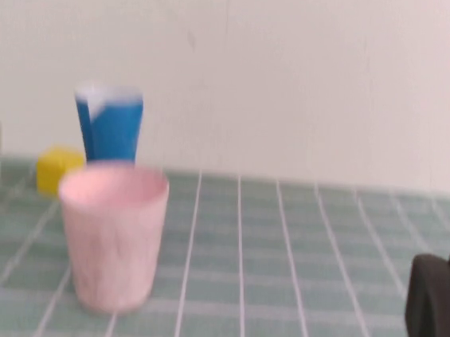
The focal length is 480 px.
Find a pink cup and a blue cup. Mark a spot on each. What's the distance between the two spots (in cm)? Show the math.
Pink cup: at (114, 201), depth: about 40.3 cm
Blue cup: at (110, 111), depth: about 41.5 cm
Offset in the image plane: about 7.7 cm
Depth offset = 41.5 - 40.3 = 1.2 cm
Distance = sqrt(offset in the image plane^2 + depth offset^2) = sqrt(7.7^2 + 1.2^2) = 7.8 cm
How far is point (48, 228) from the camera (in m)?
0.47
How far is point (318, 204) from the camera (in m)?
0.57
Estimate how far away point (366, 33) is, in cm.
57.0
